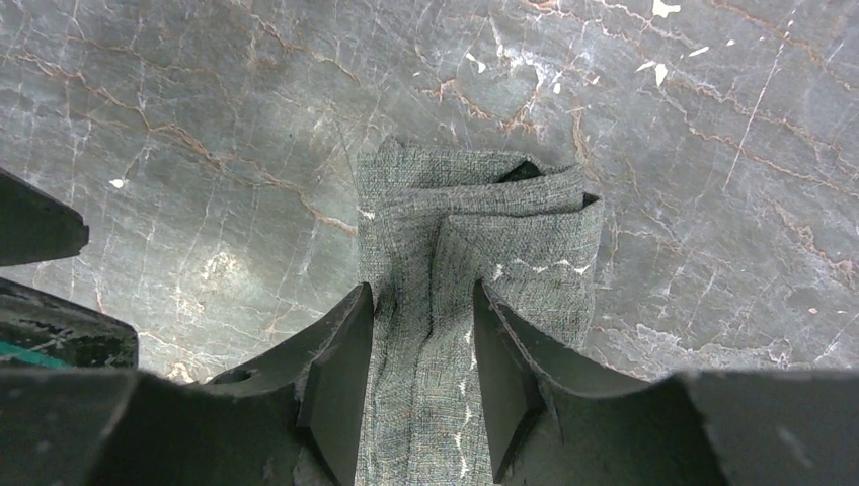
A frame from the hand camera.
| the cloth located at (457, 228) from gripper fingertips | 3 centimetres |
